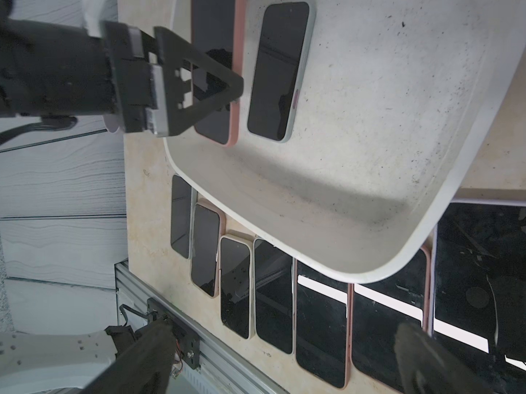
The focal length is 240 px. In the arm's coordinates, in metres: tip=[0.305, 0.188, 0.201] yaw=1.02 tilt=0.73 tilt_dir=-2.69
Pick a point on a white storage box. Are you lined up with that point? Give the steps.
White storage box: at (376, 271)
Where the gripper would land if it went straight down: (397, 231)
Error right in the picture ≈ 0.000 m
Error up in the picture ≈ -0.017 m
Picture right, in the arm's axes = (cos(yaw), sin(yaw)) = (cos(1.02), sin(1.02)) = (0.523, 0.852)
Picture up, in the arm's axes = (-sin(yaw), cos(yaw)) = (-0.852, 0.523)
Move = error right × picture right + error up × picture up = 0.000 × (0.523, 0.852) + (-0.017) × (-0.852, 0.523) = (0.014, -0.009) m
Target = tip + move = (0.305, 0.188) + (0.014, -0.009) = (0.319, 0.179) m
Distance to move = √(0.014² + (-0.009)²) = 0.017 m
Lined up (within 0.02 m)? 0.017 < 0.02, so yes
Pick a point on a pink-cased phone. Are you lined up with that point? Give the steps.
Pink-cased phone: at (213, 15)
Where the gripper would land if it went straight down: (397, 231)
Error right in the picture ≈ -0.139 m
Error up in the picture ≈ 0.180 m
Picture right, in the arm's axes = (cos(yaw), sin(yaw)) = (cos(1.02), sin(1.02)) = (0.523, 0.852)
Picture up, in the arm's axes = (-sin(yaw), cos(yaw)) = (-0.852, 0.523)
Move = error right × picture right + error up × picture up = -0.139 × (0.523, 0.852) + 0.180 × (-0.852, 0.523) = (-0.226, -0.024) m
Target = tip + move = (0.305, 0.188) + (-0.226, -0.024) = (0.079, 0.164) m
Distance to move = √((-0.226)² + (-0.024)²) = 0.227 m
Lined up (within 0.02 m)? 0.227 ≥ 0.02, so no
